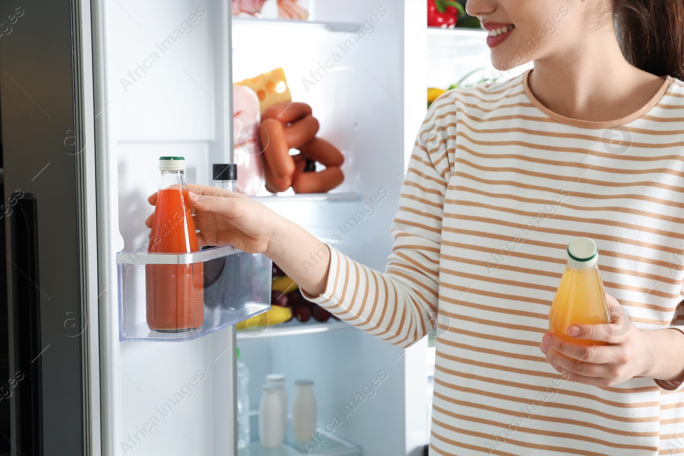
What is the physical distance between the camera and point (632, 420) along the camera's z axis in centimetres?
82

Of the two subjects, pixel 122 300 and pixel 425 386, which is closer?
pixel 122 300

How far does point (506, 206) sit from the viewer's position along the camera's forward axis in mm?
904

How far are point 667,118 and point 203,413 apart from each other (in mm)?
772

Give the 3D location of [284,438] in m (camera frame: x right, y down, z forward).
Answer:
(-0.16, 0.58, 1.72)

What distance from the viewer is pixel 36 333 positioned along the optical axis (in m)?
0.77

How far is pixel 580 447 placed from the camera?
85cm

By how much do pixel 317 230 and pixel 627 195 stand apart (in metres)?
1.02

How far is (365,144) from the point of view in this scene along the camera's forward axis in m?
1.70

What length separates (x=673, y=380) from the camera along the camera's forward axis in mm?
778

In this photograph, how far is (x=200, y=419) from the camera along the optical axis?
905 mm

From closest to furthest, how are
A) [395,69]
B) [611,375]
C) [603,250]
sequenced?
[611,375] < [603,250] < [395,69]

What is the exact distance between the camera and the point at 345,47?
66.8 inches

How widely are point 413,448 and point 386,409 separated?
12cm

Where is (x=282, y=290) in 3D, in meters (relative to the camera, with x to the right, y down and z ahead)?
(-0.16, 0.16, 1.66)

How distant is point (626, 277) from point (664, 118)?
23cm

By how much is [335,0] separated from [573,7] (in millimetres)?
982

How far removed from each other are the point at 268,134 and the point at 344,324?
52cm

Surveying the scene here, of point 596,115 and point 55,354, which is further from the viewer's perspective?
point 596,115

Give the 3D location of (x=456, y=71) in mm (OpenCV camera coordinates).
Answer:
(373, -509, 2040)

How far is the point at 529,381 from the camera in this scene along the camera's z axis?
2.86 feet

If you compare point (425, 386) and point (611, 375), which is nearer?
point (611, 375)

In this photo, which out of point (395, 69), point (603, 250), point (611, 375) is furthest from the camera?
point (395, 69)
